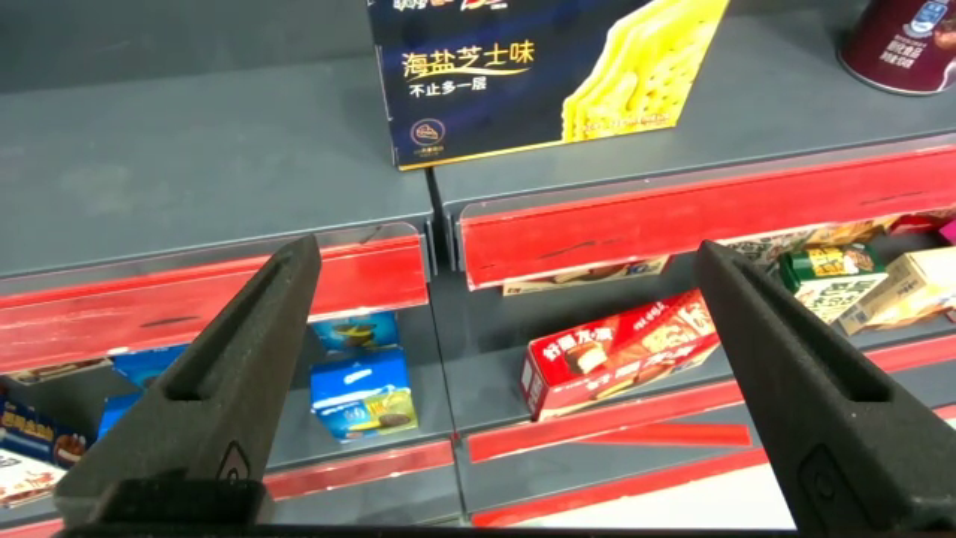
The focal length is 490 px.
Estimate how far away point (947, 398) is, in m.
0.71
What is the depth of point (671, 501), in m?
0.72
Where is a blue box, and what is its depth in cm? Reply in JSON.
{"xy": [363, 408], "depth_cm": 49.9}
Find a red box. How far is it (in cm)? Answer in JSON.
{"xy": [622, 351], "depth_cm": 52.4}
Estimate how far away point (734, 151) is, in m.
0.27
